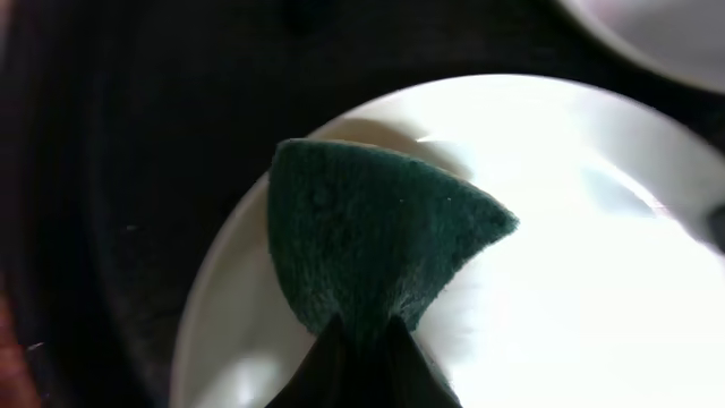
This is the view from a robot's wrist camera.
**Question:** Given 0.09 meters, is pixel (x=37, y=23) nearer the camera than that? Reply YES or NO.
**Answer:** NO

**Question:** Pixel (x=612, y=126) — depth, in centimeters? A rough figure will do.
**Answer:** 12 centimeters

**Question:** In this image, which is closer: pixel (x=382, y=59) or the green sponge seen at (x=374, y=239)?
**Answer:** the green sponge seen at (x=374, y=239)

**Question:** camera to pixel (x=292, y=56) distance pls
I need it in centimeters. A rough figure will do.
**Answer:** 13 centimeters

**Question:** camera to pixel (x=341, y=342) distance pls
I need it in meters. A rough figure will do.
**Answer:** 0.08 meters

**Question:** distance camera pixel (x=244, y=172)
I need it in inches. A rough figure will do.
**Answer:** 5 inches

